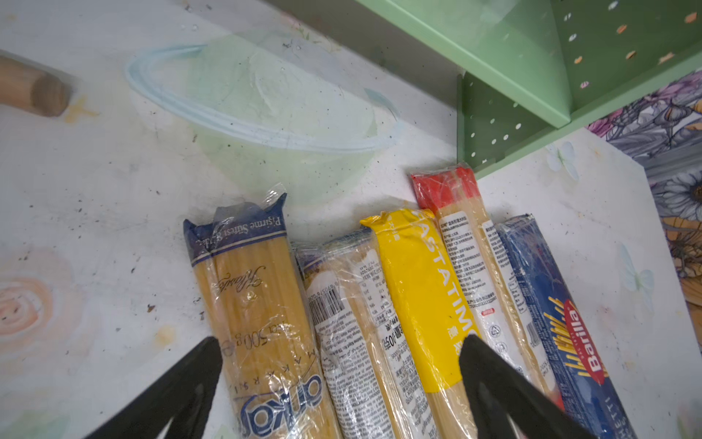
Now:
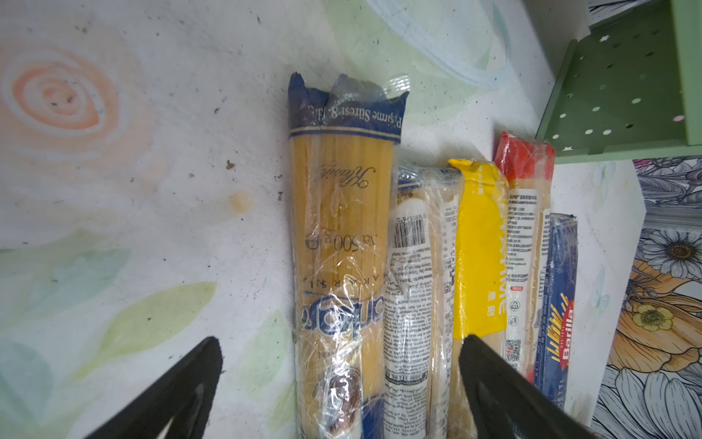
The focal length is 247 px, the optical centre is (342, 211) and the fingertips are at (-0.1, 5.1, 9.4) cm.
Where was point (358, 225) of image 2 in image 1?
[264, 318]
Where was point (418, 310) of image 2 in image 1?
[359, 378]
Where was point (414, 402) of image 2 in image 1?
out of view
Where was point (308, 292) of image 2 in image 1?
[236, 398]
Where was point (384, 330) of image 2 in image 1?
[334, 411]
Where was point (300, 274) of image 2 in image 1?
[227, 383]
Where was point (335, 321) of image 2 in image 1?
[266, 419]
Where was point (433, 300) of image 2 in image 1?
[374, 362]
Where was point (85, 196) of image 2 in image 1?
[29, 380]
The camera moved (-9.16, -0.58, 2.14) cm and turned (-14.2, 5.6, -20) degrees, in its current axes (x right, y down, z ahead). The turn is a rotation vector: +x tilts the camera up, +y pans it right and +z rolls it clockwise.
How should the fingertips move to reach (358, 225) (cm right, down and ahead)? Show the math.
Same point in image 1: (264, 318)
Lens distortion: small
Without the rotation = (264, 318) rotated by (14.2, -5.6, 20) degrees = (221, 219)
Shift in x = 221 − 358 = -137 px
Pixels from centre = 221 − 342 = -121 px
Depth = (focal length × move right − pixels from centre × move ahead) ÷ shift = (247 × (-9.16) − (-121) × 2.14) ÷ (-137) = (-2262.52 − (-258.94)) ÷ (-137) = -2003.58 ÷ (-137) = 14.6 cm
Right of the camera = (x − centre x) × depth ÷ focal length = (358 − 342) × 14.6 ÷ 247 = 0.9 cm
Down from the camera = (y − centre y) × depth ÷ focal length = (225 − 211) × 14.6 ÷ 247 = 0.8 cm
From the fingertips = (right, down, depth) − fingertips = (0.9, 0.8, 14.6) − (-0.1, 5.1, 9.4) = (1.0, -4.3, 5.2) cm
Would closing now pinch that exact spot? no
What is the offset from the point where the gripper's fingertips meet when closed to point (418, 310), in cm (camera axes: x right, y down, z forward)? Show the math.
Same point in image 1: (359, 378)
Lens distortion: small
Without the rotation = (359, 378) rotated by (14.2, -5.6, 20) degrees = (293, 295)
Shift in x = 293 − 418 = -125 px
Pixels from centre = 293 − 342 = -49 px
Depth = (focal length × move right − pixels from centre × move ahead) ÷ shift = (247 × (-9.16) − (-49) × 2.14) ÷ (-125) = (-2262.52 − (-104.86)) ÷ (-125) = -2157.66 ÷ (-125) = 17.3 cm
Right of the camera ≈ 5.4 cm
Down from the camera ≈ 6.5 cm
From the fingertips = (right, down, depth) − fingertips = (5.4, 6.5, 17.3) − (-0.1, 5.1, 9.4) = (5.5, 1.4, 7.9) cm
Would closing now pinch that exact spot? no
